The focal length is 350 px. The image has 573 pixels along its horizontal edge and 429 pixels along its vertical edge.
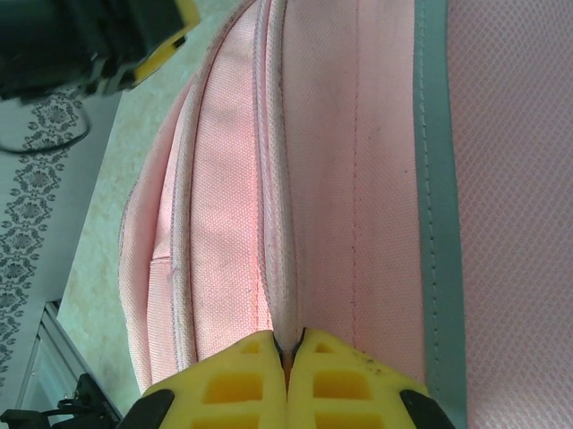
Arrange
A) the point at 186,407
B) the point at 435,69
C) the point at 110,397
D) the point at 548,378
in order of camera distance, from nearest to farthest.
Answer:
the point at 186,407
the point at 548,378
the point at 435,69
the point at 110,397

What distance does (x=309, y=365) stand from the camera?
2.81 inches

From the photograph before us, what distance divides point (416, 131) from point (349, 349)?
70 millimetres

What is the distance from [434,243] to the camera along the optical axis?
0.335 feet

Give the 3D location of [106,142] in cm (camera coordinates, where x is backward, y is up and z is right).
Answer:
(-63.8, 13.9, -33.0)

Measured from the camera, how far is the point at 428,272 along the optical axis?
10.1 cm

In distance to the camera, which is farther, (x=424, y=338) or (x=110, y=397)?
(x=110, y=397)

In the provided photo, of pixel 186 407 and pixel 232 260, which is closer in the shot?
pixel 186 407

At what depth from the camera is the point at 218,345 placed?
11.4 cm

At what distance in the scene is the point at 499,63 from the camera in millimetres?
106

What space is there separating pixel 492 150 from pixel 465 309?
4.7 cm

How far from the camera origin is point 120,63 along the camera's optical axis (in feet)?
0.766

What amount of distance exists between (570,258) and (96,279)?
0.646 meters

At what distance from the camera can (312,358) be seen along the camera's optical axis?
7.4 centimetres

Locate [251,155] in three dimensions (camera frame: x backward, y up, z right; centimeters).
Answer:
(-12.1, 2.2, -1.2)

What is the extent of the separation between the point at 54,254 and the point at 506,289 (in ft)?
2.553

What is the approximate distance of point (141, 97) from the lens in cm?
57.6
